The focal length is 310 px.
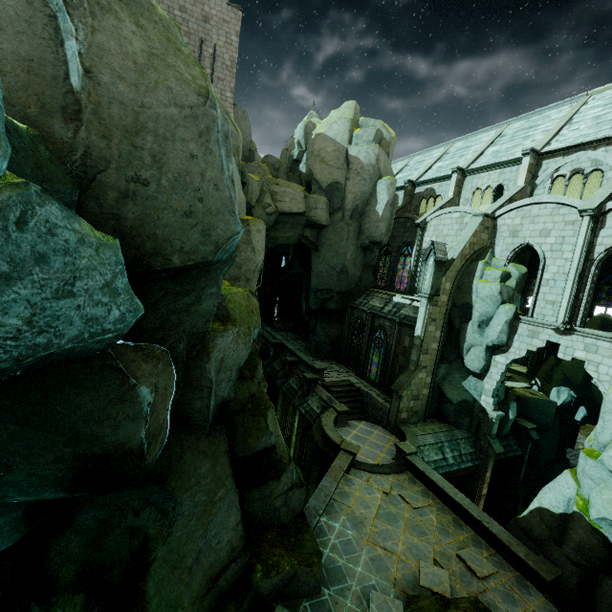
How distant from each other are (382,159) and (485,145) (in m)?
10.1

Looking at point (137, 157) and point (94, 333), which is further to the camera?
point (137, 157)

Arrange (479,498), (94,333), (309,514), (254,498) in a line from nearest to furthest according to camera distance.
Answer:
(94,333) < (254,498) < (309,514) < (479,498)

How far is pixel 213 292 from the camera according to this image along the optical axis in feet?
25.1

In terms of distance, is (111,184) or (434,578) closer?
(111,184)

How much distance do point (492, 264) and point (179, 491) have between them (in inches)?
854

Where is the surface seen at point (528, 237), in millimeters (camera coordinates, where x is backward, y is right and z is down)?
(-19078, 13861, -4263)

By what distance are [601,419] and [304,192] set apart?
2292cm

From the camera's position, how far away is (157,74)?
15.9 feet

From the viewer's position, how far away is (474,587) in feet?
35.9

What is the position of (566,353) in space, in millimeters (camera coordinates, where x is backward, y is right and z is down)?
(-16703, 14224, 2584)

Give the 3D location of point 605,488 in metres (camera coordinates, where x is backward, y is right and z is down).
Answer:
(-10.86, 10.64, 6.46)

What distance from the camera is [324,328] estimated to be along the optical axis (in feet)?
97.9

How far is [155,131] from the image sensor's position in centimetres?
489

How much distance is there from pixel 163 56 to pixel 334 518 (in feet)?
51.4

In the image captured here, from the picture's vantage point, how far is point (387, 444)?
64.0 feet

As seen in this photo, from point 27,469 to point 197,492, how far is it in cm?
440

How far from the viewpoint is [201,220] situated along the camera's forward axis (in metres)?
6.05

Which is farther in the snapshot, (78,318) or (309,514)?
(309,514)

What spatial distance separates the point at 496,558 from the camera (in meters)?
12.2

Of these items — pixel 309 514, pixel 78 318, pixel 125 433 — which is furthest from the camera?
pixel 309 514

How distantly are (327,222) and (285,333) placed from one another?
16858 mm

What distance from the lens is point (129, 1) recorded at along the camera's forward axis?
4.75 metres
